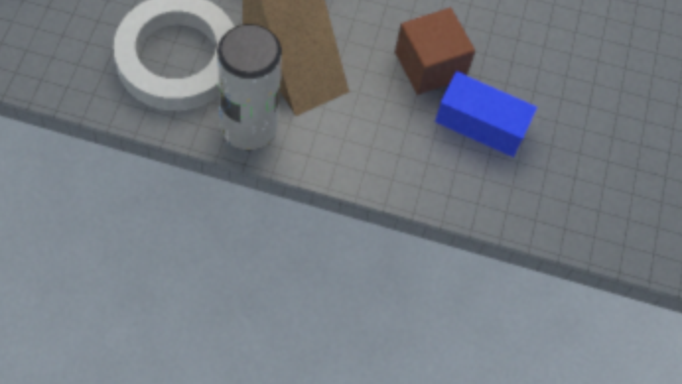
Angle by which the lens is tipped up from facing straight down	26 degrees
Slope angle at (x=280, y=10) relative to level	53 degrees
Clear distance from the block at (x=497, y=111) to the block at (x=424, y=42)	7 mm
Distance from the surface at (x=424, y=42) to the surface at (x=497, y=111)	90 mm
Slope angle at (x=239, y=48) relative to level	0 degrees
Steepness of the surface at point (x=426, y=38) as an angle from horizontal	0 degrees
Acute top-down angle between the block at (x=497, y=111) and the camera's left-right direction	26 degrees
